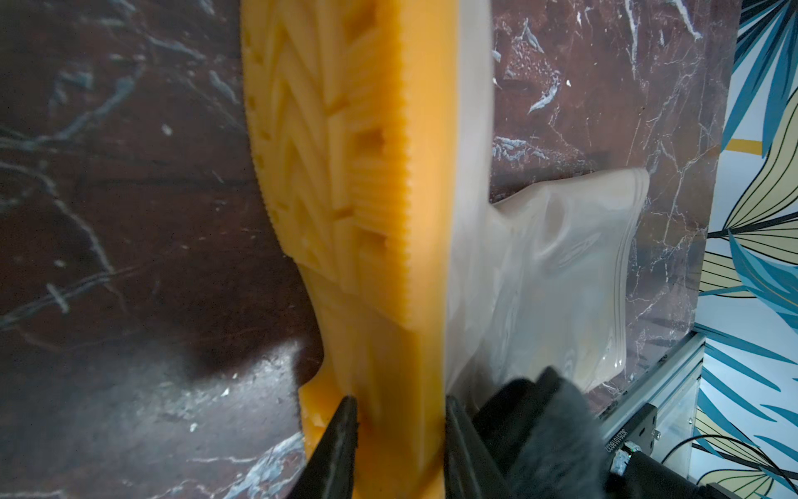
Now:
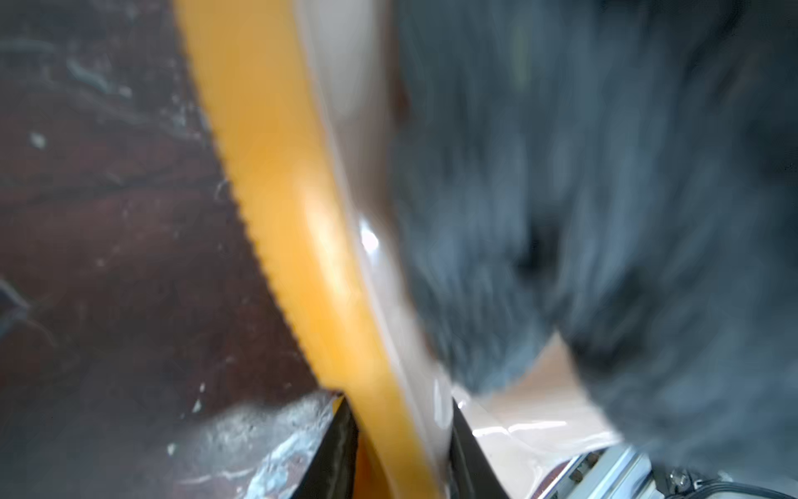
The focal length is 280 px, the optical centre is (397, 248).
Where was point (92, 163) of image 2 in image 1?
[203, 160]
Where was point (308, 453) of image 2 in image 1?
[304, 452]
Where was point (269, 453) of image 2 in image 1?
[272, 446]
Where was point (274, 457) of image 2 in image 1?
[276, 450]
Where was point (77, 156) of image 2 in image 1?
[193, 151]
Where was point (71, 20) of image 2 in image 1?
[223, 38]
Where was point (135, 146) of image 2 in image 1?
[242, 154]
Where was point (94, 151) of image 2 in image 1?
[208, 150]
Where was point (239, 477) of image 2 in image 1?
[242, 463]
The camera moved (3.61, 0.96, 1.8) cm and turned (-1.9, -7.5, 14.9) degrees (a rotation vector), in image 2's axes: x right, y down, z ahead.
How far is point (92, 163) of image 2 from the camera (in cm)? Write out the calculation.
Same point in image 1: (203, 160)
Lens distortion: small
Without the rotation = (203, 160) rotated by (1.9, 7.5, -14.9) degrees = (236, 202)
Shift in x = 236 − 92 = 144 px
Pixels from centre = 236 − 397 = -161 px
Depth = (focal length × move right − pixels from centre × move ahead) / shift = (280 × 3.61 − (-161) × 1.8) / 144 = (1010.8 − (-289.8)) / 144 = 1300.6 / 144 = 9.0 cm
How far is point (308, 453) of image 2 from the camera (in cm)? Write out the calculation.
Same point in image 1: (304, 452)
Lens distortion: small, but non-square pixels can throw off triangulation
Depth by eye ≈ 12.2 cm
